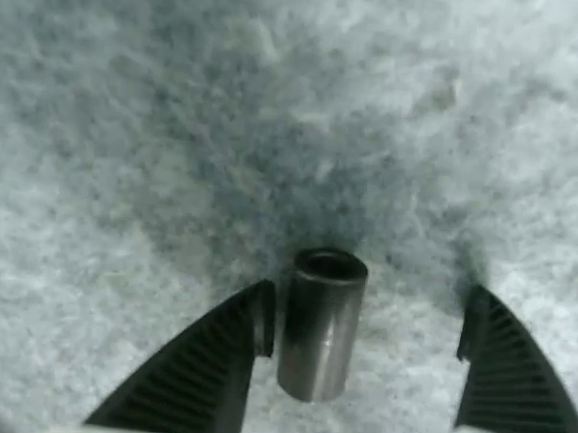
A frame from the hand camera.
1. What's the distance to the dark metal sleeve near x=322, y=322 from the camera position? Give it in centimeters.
11.3
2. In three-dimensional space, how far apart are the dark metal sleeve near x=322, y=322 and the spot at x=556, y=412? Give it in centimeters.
5.1
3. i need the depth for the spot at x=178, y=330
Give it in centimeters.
13.2
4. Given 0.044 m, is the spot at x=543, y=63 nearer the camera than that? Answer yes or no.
no
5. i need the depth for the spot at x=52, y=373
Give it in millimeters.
140
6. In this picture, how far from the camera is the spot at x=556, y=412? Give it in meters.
0.083
